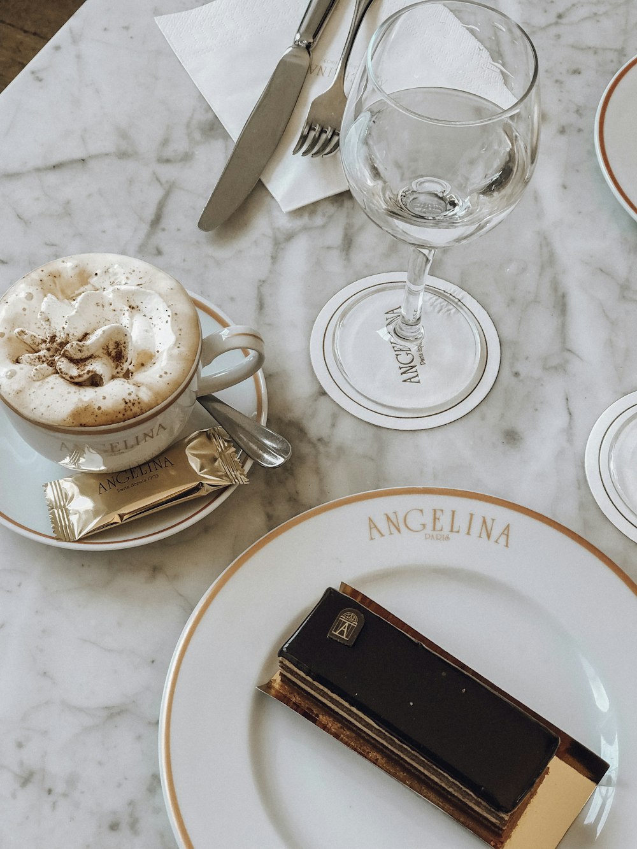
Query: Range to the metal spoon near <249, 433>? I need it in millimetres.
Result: ~545 mm
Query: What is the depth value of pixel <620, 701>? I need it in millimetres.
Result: ~485 mm
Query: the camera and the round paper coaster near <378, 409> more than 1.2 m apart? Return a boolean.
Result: false
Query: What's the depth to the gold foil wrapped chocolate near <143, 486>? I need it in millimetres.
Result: ~525 mm
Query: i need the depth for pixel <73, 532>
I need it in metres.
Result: ~0.512 m
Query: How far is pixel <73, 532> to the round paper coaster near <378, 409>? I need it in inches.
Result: ~6.2 in
